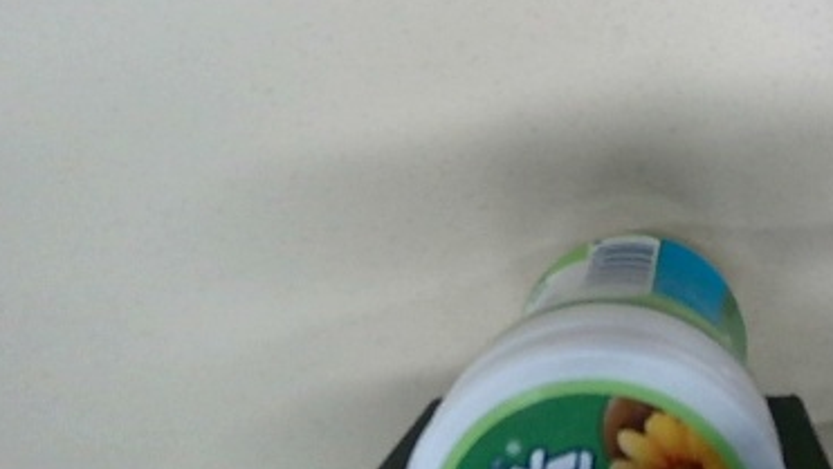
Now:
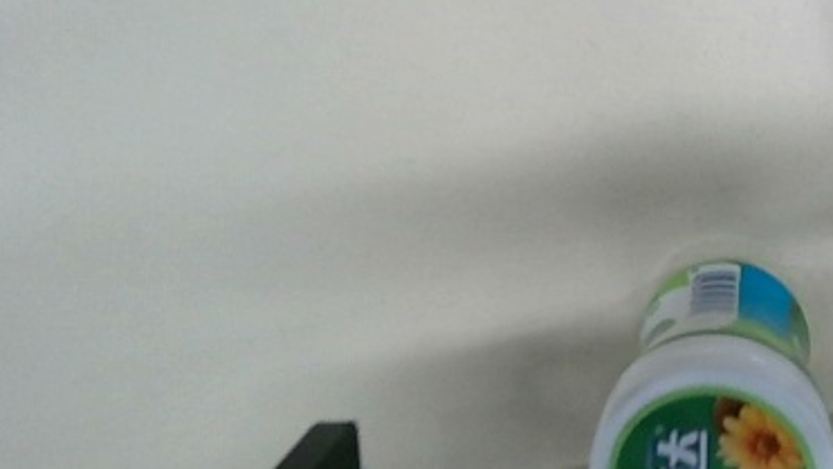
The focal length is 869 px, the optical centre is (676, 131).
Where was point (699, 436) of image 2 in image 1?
[578, 461]
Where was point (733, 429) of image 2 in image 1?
[634, 452]
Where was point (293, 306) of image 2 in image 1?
[106, 269]
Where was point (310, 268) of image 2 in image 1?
[129, 219]
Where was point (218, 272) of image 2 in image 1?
[12, 223]
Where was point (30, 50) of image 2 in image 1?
out of view
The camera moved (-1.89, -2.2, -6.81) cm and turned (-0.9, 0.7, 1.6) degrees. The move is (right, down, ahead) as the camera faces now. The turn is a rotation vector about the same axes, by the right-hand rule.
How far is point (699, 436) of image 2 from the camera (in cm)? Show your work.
In image 1: (578, 461)
Lens distortion: small
With the camera's turn undone = (578, 461) rotated by (0.9, -0.7, -1.6) degrees = (577, 449)
Shift in x = 577 - 699 = -122 px
Pixels from centre = 577 - 676 = -99 px
Depth = (focal length × move right - pixels from centre × move ahead) / shift = (869 × (-1.89) - (-99) × (-6.81)) / (-122) = (-1642.41 - 674.19) / (-122) = -2316.6 / (-122) = 19.0 cm
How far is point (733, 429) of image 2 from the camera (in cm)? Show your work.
In image 1: (634, 452)
Lens distortion: small
With the camera's turn undone = (634, 452) rotated by (0.9, -0.7, -1.6) degrees = (632, 438)
Shift in x = 632 - 733 = -101 px
Pixels from centre = 632 - 676 = -44 px
Depth = (focal length × move right - pixels from centre × move ahead) / shift = (869 × (-1.89) - (-44) × (-6.81)) / (-101) = (-1642.41 - 299.64) / (-101) = -1942.05 / (-101) = 19.2 cm
